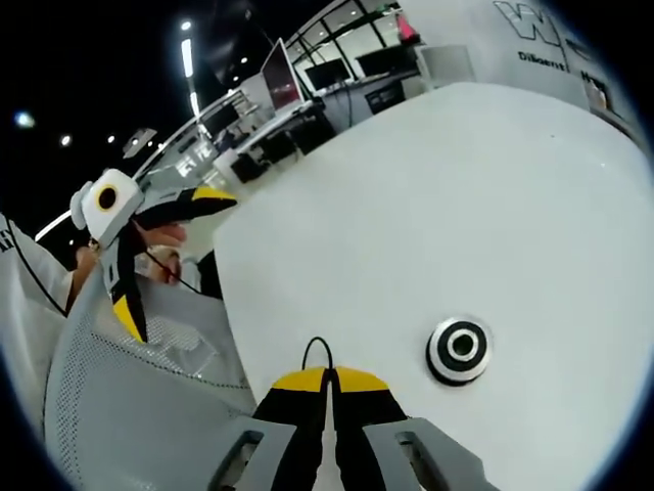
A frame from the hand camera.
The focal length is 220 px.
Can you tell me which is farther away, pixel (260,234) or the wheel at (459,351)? pixel (260,234)
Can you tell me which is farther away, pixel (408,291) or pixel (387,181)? pixel (387,181)
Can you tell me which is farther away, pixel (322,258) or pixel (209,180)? pixel (209,180)
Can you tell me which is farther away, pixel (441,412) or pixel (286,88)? pixel (286,88)
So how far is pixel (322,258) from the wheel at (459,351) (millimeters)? 163 millimeters
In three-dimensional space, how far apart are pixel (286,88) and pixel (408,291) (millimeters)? 691 millimeters
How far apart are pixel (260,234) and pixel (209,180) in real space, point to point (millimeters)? 5042 millimeters
